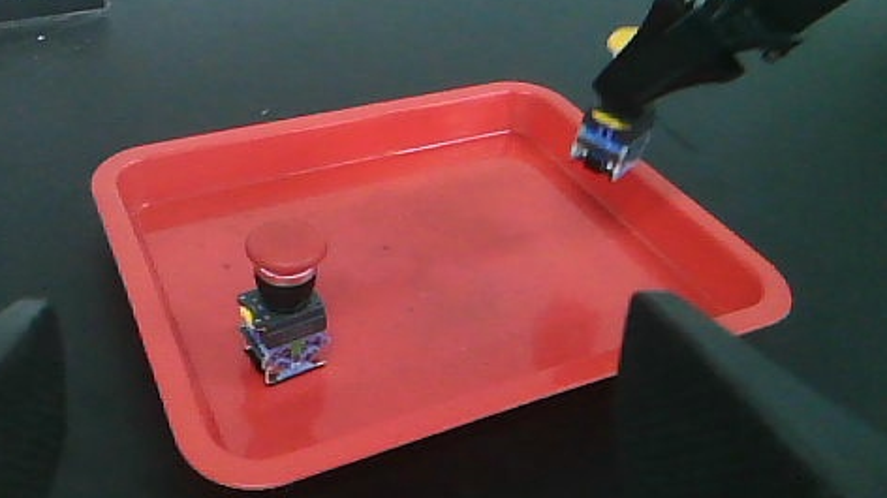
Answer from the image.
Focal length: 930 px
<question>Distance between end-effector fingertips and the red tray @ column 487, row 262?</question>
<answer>about 43.2 centimetres</answer>
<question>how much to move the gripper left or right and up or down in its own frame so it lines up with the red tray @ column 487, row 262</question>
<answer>8.6 centimetres to the right / 20.2 centimetres down</answer>
